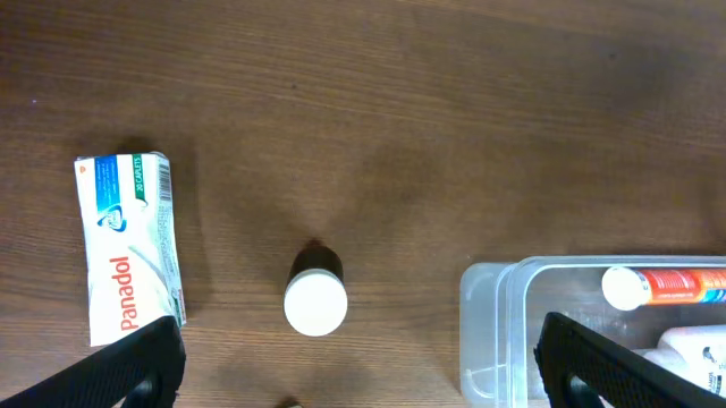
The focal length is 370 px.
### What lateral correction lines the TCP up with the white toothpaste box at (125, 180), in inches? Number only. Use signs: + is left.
+6.1

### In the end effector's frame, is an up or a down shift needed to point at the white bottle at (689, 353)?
down

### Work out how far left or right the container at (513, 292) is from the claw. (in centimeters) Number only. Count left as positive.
-8.6

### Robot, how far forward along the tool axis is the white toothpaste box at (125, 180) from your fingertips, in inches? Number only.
5.8

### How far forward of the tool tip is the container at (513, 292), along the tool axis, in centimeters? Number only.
9.6

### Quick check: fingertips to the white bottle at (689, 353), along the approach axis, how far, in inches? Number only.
5.5

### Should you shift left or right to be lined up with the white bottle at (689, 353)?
right

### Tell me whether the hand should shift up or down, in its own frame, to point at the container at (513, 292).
down

